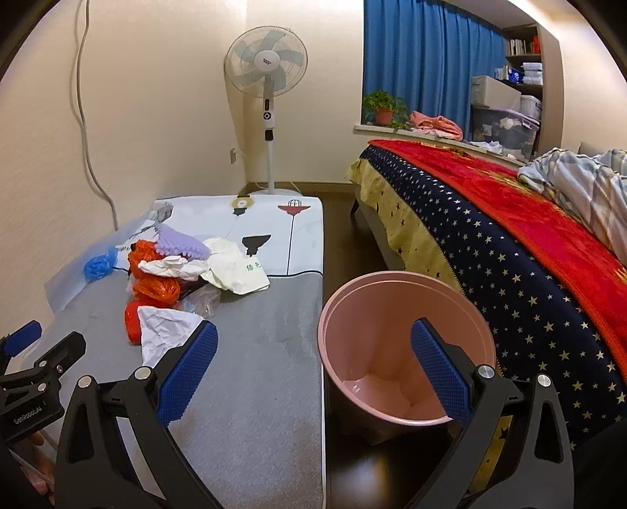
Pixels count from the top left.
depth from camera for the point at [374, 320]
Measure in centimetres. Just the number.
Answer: 40.1
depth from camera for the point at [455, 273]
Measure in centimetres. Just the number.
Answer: 35.7
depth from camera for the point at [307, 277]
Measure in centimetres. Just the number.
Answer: 35.4
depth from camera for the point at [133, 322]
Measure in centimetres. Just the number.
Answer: 23.7
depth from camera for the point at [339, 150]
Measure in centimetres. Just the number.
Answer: 151.4
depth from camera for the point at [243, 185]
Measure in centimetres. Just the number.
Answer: 154.3
